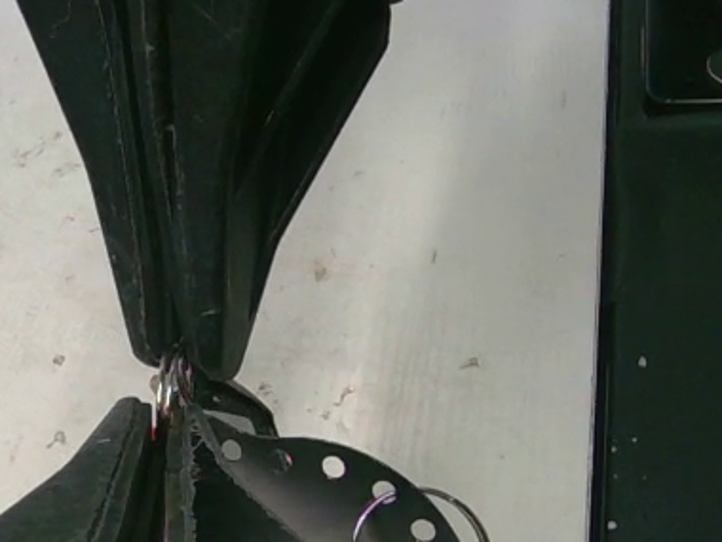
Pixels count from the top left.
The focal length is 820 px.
Question: Compare the depth of point 322,67 and point 360,134; which is closer to the camera?
Answer: Point 322,67.

Question: Determine whether point 477,61 or point 215,506 is closer to the camera.
Answer: I'd say point 215,506.

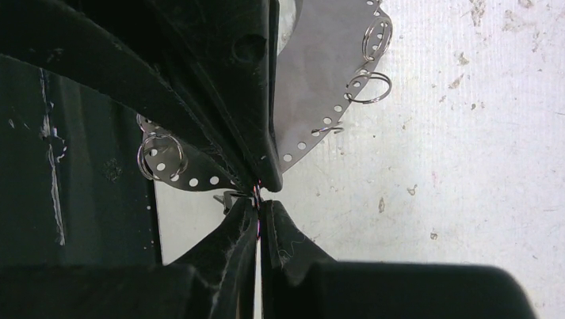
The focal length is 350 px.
Question: Compare the depth of point 4,127 and point 242,75; which is closer to the camera?
Answer: Point 242,75.

Question: Determine whether point 288,145 or point 33,149 is closer to the camera.
Answer: I'd say point 288,145.

